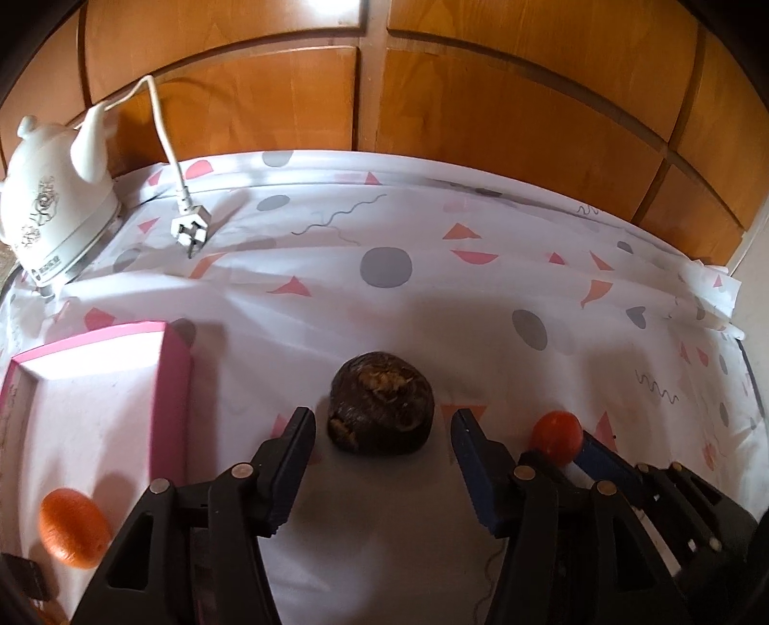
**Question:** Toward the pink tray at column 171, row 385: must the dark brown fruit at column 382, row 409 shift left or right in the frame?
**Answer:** left

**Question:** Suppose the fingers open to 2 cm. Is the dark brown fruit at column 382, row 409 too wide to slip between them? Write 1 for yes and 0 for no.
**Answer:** 1

